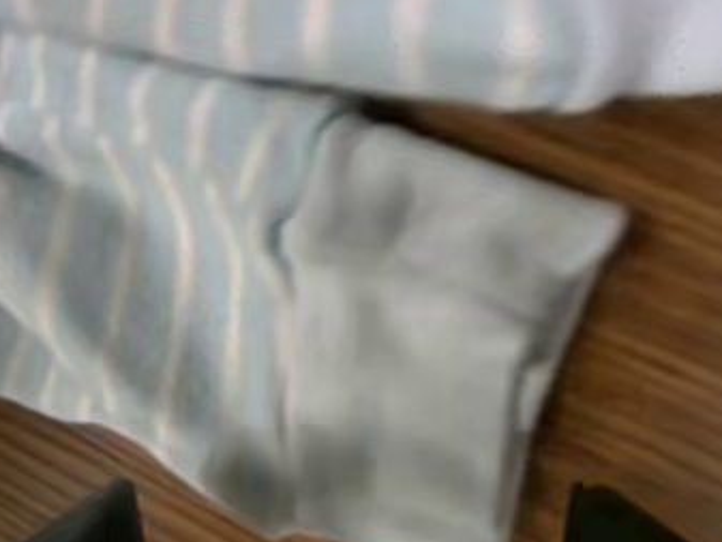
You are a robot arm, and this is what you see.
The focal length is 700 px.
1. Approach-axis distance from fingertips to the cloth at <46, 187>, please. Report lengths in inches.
1.0 inches in the pointing direction.
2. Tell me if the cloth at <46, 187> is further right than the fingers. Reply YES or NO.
NO
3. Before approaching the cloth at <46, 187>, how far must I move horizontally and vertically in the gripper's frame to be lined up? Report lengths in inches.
You'd move 1.9 inches left and 1.5 inches up.
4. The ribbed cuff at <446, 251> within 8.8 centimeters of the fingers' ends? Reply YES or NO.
YES
